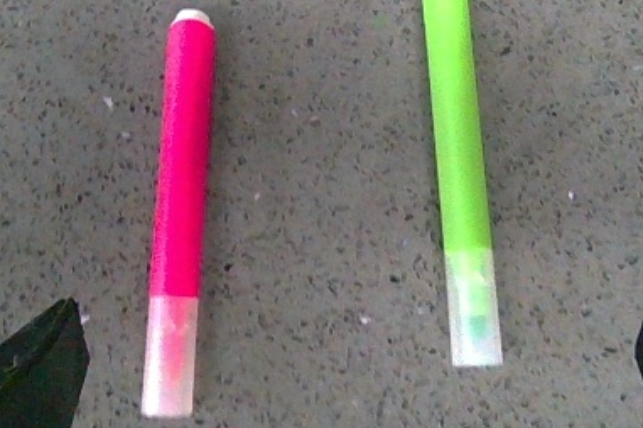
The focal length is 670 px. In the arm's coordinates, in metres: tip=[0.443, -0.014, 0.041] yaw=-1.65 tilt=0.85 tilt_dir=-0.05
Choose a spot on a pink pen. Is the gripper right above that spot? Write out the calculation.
Pink pen: pixel (191, 41)
Going straight down, the gripper lands at: (330, 360)
Offset right in the picture ~ -0.046 m
Offset up in the picture ~ 0.100 m
Picture right, in the arm's axes = (cos(yaw), sin(yaw)) = (cos(-1.65), sin(-1.65)) = (-0.079, -0.997)
Picture up, in the arm's axes = (-sin(yaw), cos(yaw)) = (0.997, -0.079)
Move = offset right * picture right + offset up * picture up = -0.046 * (-0.079, -0.997) + 0.100 * (0.997, -0.079) = (0.103, 0.038) m
Target = tip + move = (0.443, -0.014) + (0.103, 0.038) = (0.546, 0.024) m
Length of the move = sqrt(0.103**2 + 0.038**2) = 0.110 m
Lined up (within 0.02 m)? 0.110 >= 0.02, so no
